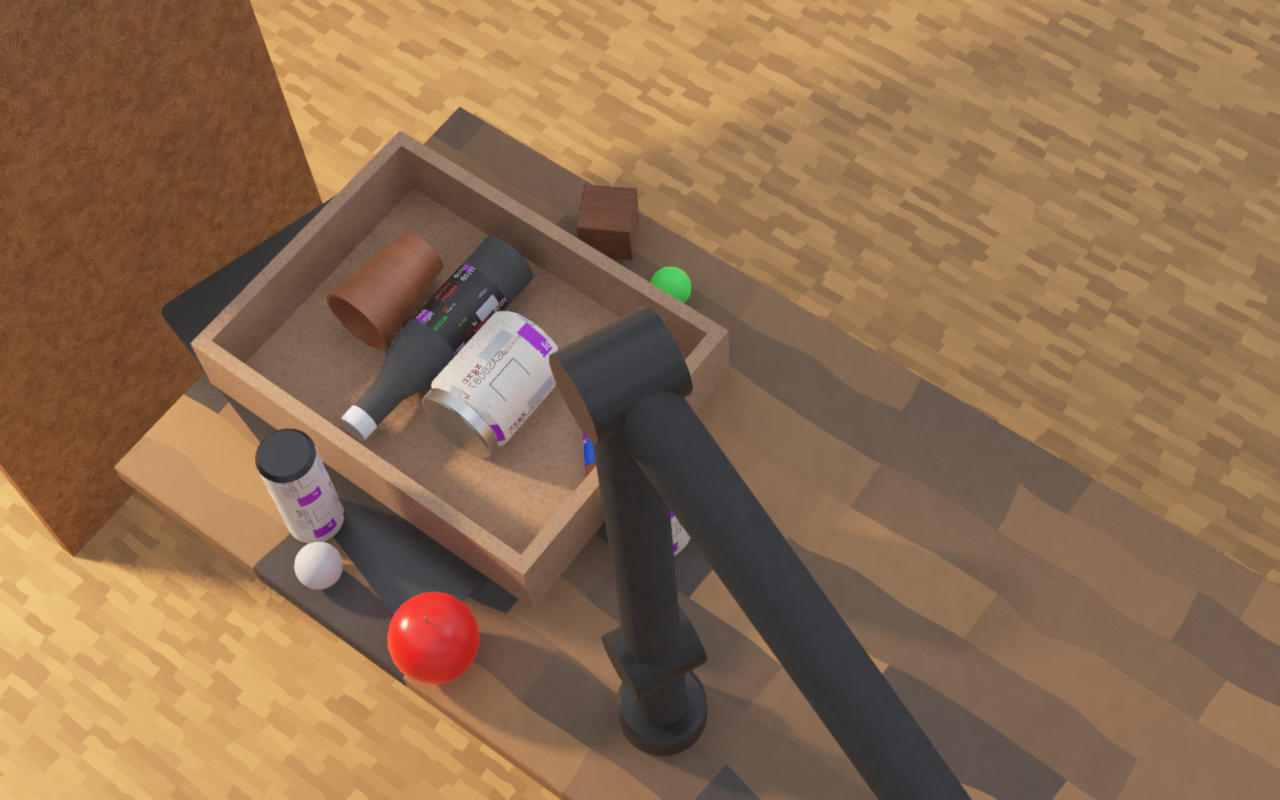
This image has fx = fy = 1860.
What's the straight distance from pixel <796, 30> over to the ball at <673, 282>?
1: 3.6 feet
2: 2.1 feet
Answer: 1
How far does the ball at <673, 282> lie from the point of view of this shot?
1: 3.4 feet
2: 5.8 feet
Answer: 2
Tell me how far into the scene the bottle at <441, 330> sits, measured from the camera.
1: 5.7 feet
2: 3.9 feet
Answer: 1
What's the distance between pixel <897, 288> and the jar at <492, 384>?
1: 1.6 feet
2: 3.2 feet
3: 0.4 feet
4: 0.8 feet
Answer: 2
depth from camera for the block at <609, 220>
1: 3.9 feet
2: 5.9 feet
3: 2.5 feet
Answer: 2
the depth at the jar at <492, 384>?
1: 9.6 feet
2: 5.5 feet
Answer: 2
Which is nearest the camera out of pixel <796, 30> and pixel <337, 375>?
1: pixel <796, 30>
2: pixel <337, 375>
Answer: 2
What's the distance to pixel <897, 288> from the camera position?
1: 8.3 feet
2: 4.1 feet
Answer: 1
